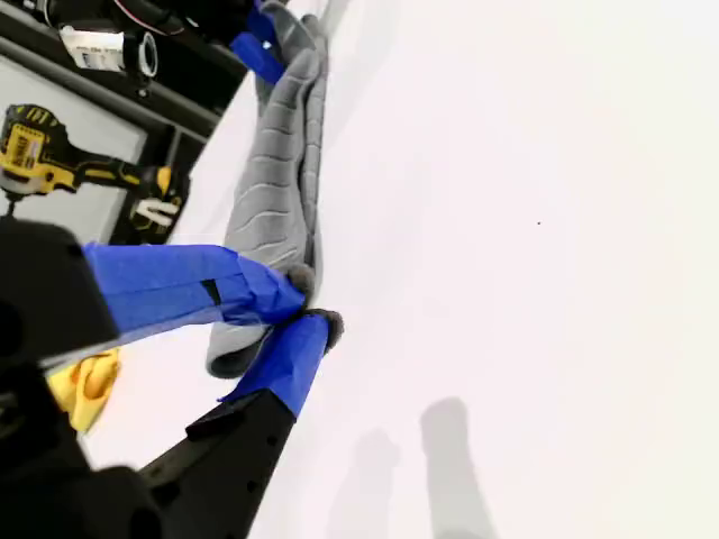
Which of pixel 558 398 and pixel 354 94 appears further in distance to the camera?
pixel 354 94

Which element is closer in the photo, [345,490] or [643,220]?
[643,220]

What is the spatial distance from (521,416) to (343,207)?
0.165 m

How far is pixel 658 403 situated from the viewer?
12.1 centimetres

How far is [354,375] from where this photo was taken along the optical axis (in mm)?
219

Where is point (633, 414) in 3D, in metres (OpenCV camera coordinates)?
(0.066, 0.036, 0.125)

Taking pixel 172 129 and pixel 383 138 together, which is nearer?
pixel 383 138

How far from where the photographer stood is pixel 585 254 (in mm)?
150

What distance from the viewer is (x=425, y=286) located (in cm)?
20.3

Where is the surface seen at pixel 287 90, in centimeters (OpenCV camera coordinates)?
(-5.3, -12.5, 35.7)

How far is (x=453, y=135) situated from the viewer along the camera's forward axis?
0.224 m

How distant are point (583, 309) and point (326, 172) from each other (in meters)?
0.205

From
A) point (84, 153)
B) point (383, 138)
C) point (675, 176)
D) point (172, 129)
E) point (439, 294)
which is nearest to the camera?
point (675, 176)

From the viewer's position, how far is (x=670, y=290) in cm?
12.8

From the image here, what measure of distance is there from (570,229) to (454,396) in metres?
0.066

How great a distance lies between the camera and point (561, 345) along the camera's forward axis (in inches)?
5.76

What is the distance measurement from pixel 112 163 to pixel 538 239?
1.663ft

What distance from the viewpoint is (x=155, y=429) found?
386 millimetres

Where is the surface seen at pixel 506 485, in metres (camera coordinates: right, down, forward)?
(0.041, 0.062, 0.145)

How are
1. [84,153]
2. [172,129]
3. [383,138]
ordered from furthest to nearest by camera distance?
1. [172,129]
2. [84,153]
3. [383,138]

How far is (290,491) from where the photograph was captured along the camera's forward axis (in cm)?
22.5

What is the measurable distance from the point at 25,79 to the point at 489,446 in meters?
1.189

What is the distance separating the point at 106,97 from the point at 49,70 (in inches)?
4.36
